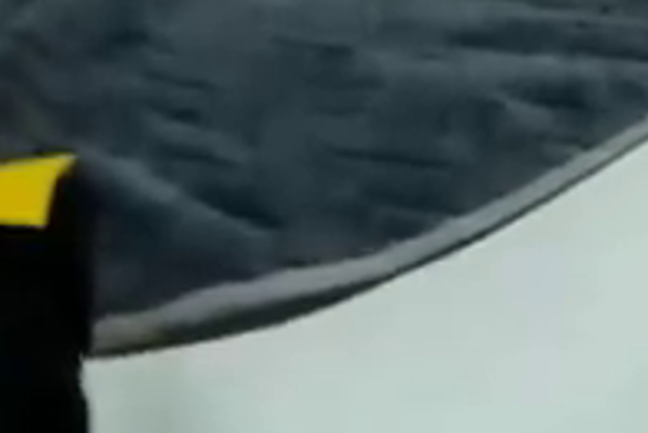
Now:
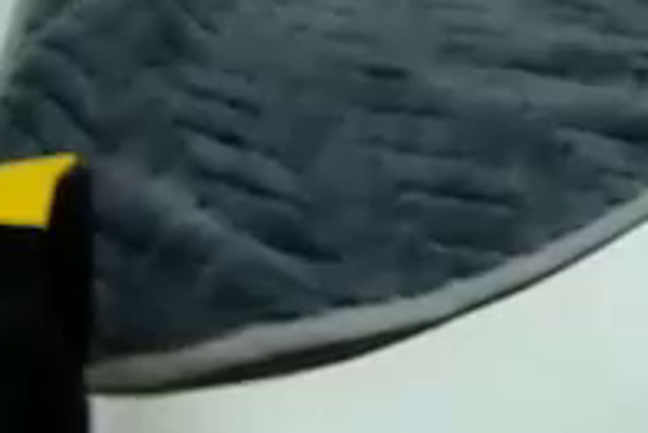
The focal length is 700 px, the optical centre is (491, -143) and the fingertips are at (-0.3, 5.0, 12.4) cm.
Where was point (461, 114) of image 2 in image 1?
[401, 86]
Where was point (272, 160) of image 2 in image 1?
[226, 135]
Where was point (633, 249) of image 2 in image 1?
[568, 207]
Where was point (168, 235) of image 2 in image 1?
[132, 206]
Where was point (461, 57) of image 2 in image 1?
[401, 34]
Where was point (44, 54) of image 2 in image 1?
[13, 48]
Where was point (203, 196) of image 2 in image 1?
[161, 169]
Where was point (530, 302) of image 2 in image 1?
[469, 258]
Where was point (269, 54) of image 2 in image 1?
[219, 38]
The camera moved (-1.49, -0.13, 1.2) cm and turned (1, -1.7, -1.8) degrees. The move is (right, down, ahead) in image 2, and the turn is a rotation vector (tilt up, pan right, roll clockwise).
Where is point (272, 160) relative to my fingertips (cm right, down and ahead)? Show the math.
Same point in image 1: (226, 135)
Lens distortion: too large to triangulate
Depth by eye ≈ 16.2 cm
Right of the camera ≈ -5.6 cm
Down from the camera ≈ 7.8 cm
From the fingertips = (right, down, depth) − fingertips = (-5.6, 7.8, 16.2) − (-0.3, 5.0, 12.4) = (-5.3, 2.8, 3.8) cm
Between the fingers? no
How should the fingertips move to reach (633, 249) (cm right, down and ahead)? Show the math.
Same point in image 1: (568, 207)
Lens distortion: too large to triangulate
Depth by eye ≈ 15.4 cm
Right of the camera ≈ 3.6 cm
Down from the camera ≈ 9.9 cm
From the fingertips = (right, down, depth) − fingertips = (3.6, 9.9, 15.4) − (-0.3, 5.0, 12.4) = (3.9, 4.9, 3.0) cm
Between the fingers? no
